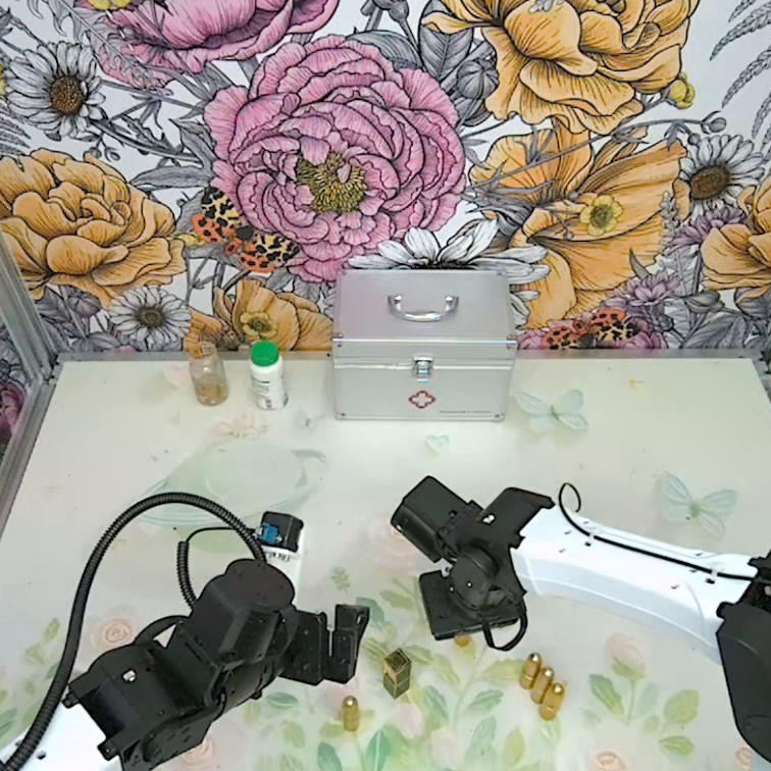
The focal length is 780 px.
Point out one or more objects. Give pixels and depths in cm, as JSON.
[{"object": "gold lipstick pair", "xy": [548, 697], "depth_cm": 84.7}, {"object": "white bottle green cap", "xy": [266, 369], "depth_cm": 111.9}]
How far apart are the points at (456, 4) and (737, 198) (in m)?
0.48
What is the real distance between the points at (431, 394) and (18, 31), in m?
0.67
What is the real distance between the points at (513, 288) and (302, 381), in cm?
35.7
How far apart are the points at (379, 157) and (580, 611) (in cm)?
63.5
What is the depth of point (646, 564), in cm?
55.2
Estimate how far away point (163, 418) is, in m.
1.17
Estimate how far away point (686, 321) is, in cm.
124.3
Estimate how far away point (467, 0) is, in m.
0.87
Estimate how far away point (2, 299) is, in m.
1.15
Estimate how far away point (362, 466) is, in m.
1.12
